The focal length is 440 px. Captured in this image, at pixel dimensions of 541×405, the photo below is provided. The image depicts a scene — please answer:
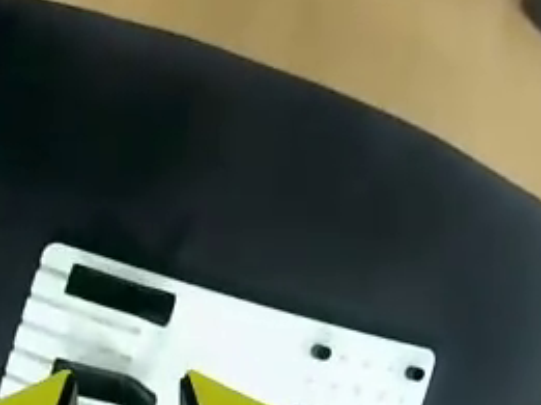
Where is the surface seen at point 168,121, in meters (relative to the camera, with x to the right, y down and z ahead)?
(-0.073, -0.060, 0.313)

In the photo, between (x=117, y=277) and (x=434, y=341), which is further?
(x=434, y=341)

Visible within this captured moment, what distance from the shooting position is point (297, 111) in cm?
33.7

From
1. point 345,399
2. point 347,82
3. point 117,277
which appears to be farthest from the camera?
point 347,82

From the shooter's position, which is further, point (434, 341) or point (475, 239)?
point (475, 239)

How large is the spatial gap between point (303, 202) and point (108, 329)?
0.16 m

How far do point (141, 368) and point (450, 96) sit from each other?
133.7cm

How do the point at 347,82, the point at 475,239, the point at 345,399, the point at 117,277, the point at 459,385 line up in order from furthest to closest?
the point at 347,82 > the point at 475,239 > the point at 459,385 > the point at 345,399 > the point at 117,277

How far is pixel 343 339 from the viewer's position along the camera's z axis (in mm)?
297

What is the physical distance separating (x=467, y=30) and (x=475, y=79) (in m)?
0.22

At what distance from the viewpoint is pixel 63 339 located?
254mm

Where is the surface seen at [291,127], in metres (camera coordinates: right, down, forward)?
(0.017, -0.056, 0.332)

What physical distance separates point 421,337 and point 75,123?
30.9 cm

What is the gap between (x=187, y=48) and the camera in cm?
33.2

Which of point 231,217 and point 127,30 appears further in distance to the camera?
point 127,30

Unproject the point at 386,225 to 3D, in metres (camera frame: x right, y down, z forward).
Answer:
(0.090, 0.016, 0.330)

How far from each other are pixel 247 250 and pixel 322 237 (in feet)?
0.18

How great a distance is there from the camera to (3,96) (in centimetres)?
29.0

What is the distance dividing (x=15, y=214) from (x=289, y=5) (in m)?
1.20

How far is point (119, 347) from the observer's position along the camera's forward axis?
26.1 centimetres

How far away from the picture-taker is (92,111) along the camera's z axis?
302mm

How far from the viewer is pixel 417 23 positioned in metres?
1.37

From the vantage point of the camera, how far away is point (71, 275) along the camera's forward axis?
24.4cm
